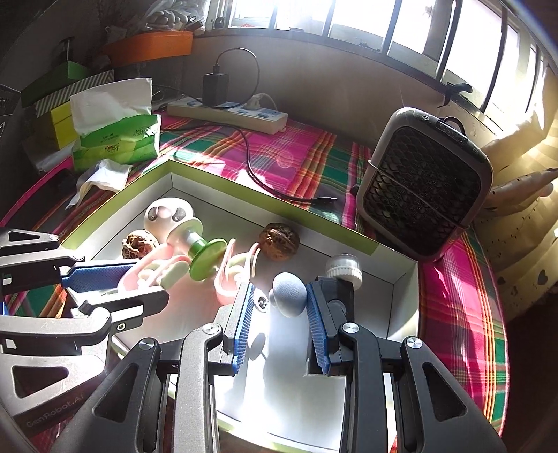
### How far back from the lens is the spot at (364, 179)? Measure in mm. Leave out the unit.
195

### Checking: how far is the spot at (221, 98) from my camera right now? Measure in mm. Leave out the unit.
354

### does the spot at (257, 100) sit further than 150 mm away from the lens
yes

### Quick one: depth of the spot at (232, 69)? Measure in mm. Leave out the unit.
422

### The spot at (294, 286) further away than the spot at (283, 223)?
no

### Depth to the spot at (447, 329), please. Measure in mm. Leave out the unit.
140

### What's the distance between the spot at (447, 329) and the spot at (257, 100)? Measure in mm. Leave out the unit.
450

### how far apart the spot at (232, 69) and the spot at (364, 179)
Measure in mm. Leave out the unit.
478

